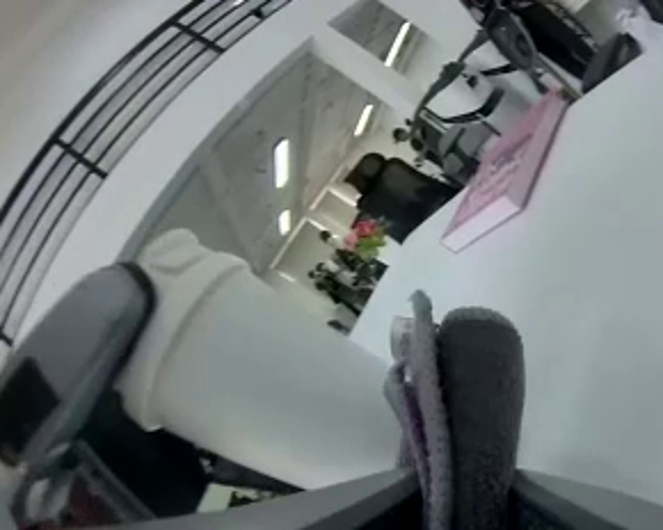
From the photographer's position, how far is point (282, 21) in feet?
10.77

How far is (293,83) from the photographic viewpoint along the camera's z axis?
4239mm

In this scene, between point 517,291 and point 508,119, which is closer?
point 517,291

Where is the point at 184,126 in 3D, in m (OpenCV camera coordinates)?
(-1.273, -1.136, 2.973)

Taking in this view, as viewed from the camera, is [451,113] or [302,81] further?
[302,81]

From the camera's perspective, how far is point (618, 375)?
4.39 inches

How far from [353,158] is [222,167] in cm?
219.2

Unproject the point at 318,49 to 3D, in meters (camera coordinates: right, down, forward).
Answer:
(-0.247, -2.143, 3.365)

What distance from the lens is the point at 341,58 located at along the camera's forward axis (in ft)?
10.84

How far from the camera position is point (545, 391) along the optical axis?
0.15m

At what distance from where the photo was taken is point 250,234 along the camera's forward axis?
5363mm

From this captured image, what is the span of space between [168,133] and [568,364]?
338.0cm

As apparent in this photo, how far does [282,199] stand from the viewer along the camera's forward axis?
5.43 meters

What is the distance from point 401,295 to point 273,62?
3.22 meters

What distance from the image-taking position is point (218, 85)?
3.08 metres

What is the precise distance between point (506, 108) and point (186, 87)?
272.7cm

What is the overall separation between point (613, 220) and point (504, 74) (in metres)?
3.23

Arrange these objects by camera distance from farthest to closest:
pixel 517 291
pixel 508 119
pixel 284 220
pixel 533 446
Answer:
pixel 284 220 > pixel 508 119 > pixel 517 291 > pixel 533 446

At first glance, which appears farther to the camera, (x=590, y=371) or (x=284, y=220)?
(x=284, y=220)

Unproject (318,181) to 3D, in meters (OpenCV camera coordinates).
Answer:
(-0.217, -1.266, 5.478)

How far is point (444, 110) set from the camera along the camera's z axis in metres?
2.54

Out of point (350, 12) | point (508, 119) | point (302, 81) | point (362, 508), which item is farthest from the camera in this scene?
point (302, 81)

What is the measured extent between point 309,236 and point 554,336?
564.7cm
